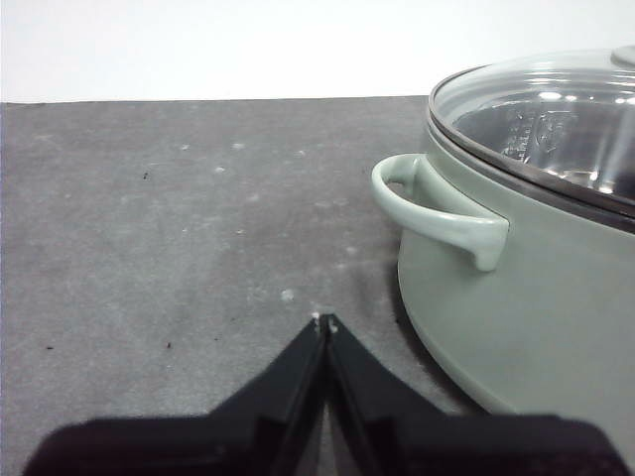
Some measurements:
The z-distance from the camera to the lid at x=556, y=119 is 0.32 m.
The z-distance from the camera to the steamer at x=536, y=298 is 0.18 m.
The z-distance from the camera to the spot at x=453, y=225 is 0.17 m.
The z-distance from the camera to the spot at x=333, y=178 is 0.48 m.
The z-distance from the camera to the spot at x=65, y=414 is 0.24 m.
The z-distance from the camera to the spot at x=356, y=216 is 0.42 m.
